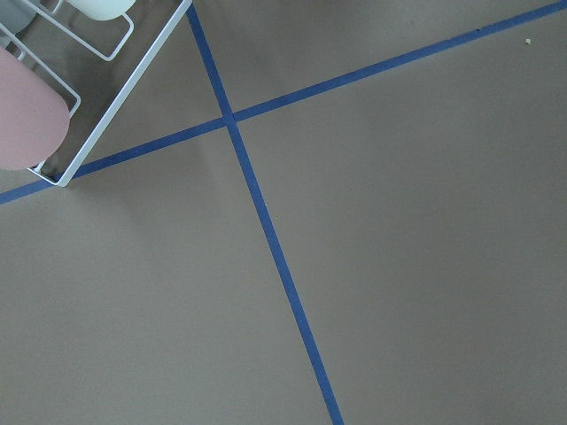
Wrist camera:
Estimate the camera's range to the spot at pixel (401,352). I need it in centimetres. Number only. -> 39.0
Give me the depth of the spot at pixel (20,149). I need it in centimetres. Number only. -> 30.5
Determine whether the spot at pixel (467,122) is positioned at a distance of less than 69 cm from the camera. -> Yes.
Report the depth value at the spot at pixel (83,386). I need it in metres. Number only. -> 0.380
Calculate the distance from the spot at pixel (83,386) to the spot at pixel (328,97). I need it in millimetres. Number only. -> 358
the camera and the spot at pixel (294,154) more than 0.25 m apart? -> Yes.
